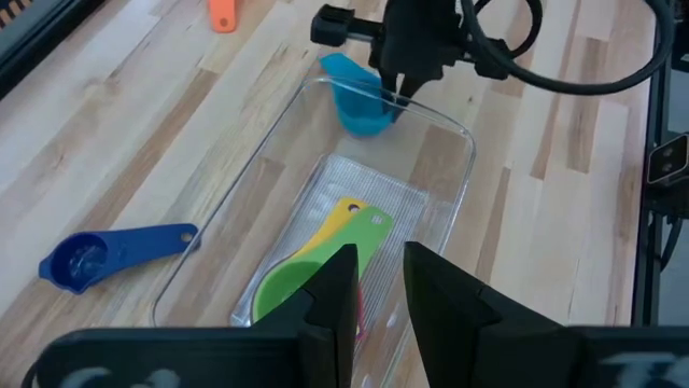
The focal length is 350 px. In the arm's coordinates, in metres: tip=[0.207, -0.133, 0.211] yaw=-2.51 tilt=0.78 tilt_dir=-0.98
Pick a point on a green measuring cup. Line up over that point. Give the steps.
Green measuring cup: pixel (364, 232)
Going straight down, the gripper lands at: (351, 323)
Gap right in the picture ≈ 0.009 m
Gap up in the picture ≈ 0.065 m
Picture right, in the arm's axes = (cos(yaw), sin(yaw)) = (cos(-2.51), sin(-2.51)) = (-0.807, -0.590)
Picture up, in the arm's axes = (-sin(yaw), cos(yaw)) = (0.590, -0.807)
Move = gap right · picture right + gap up · picture up = 0.009 · (-0.807, -0.590) + 0.065 · (0.590, -0.807) = (0.031, -0.058) m
New position = tip + move = (0.207, -0.133) + (0.031, -0.058) = (0.238, -0.191) m
Length of the move = √(0.031² + (-0.058)²) = 0.066 m
Lined up to begin with (within 0.02 m)? 0.066 ≥ 0.02, so no
